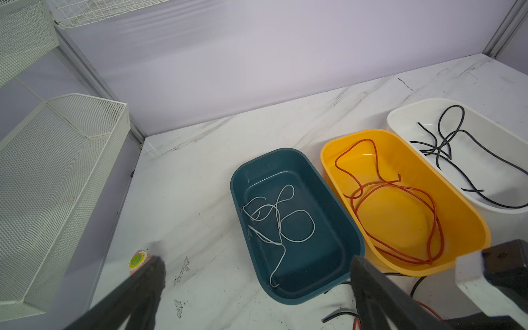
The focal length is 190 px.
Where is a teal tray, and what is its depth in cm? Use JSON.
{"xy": [314, 268], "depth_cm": 31.0}
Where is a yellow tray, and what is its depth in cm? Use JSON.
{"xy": [396, 218], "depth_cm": 33.5}
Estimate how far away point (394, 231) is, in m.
0.323
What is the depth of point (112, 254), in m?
0.393
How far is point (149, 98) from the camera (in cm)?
56.7
